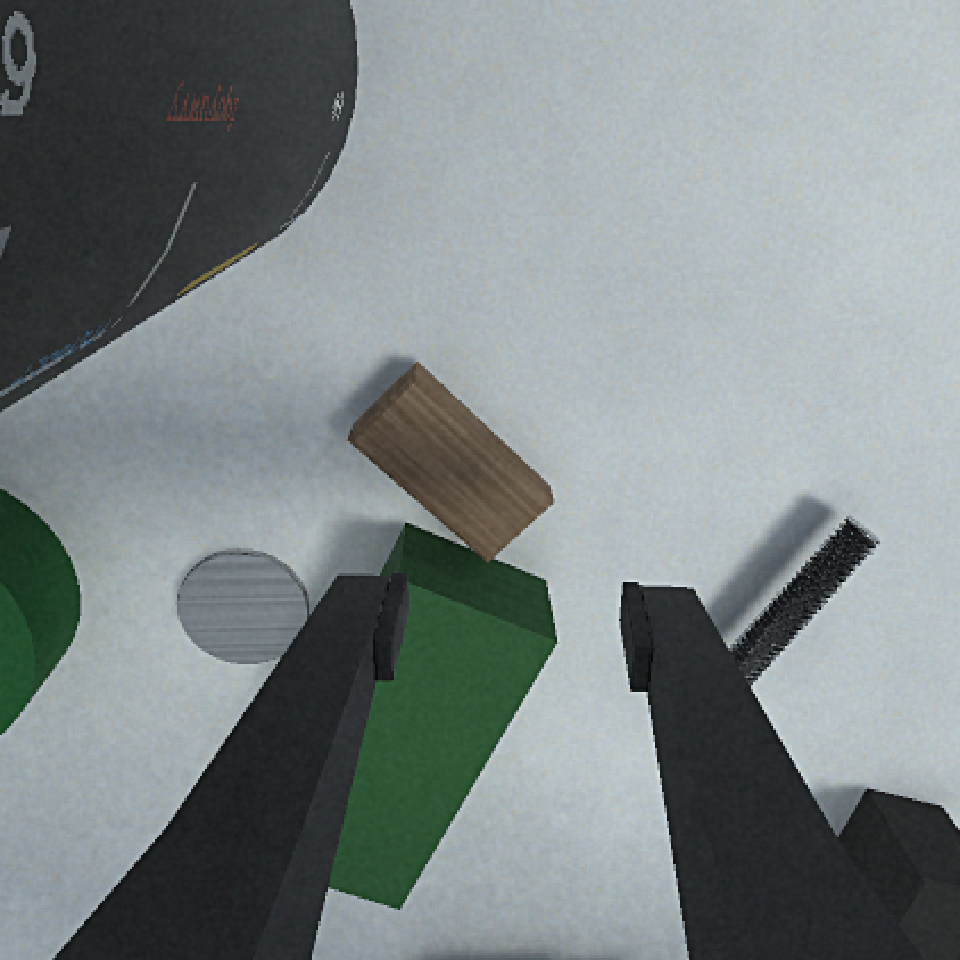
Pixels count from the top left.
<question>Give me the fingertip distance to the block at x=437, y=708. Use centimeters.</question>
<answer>4.7 cm</answer>
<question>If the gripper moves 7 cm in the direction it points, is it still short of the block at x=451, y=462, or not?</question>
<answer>no</answer>
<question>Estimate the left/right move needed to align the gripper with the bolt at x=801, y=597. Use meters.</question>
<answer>right: 0.052 m</answer>
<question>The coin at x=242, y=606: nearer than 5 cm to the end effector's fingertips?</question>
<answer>no</answer>
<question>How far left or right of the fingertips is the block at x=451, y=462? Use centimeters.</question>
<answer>left: 1.2 cm</answer>
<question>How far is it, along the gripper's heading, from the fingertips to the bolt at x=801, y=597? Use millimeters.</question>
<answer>38 mm</answer>
